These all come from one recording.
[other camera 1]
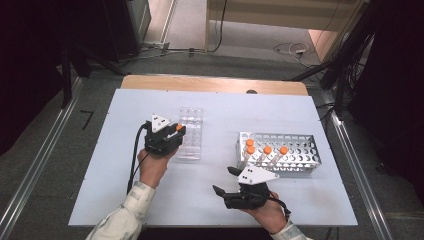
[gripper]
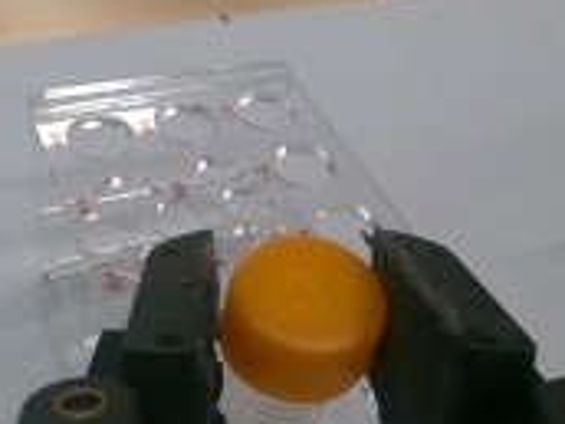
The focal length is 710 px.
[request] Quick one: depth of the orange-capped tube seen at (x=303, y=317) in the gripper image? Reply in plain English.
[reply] The distance from the camera to the orange-capped tube seen at (x=303, y=317) in the gripper image is 0.079 meters.
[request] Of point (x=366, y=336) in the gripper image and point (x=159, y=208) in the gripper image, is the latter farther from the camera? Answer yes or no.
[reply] yes
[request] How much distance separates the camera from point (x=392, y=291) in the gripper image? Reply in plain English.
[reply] Along the camera's viewing axis, point (x=392, y=291) in the gripper image is 0.088 meters out.
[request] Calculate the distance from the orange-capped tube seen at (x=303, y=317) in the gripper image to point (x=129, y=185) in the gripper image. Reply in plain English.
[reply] Measured in 3D, the distance from the orange-capped tube seen at (x=303, y=317) in the gripper image to point (x=129, y=185) in the gripper image is 0.105 meters.
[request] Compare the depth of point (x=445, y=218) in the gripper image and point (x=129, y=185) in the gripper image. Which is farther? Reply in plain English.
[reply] Comparing point (x=445, y=218) in the gripper image with point (x=129, y=185) in the gripper image, the object at greater depth is point (x=445, y=218) in the gripper image.
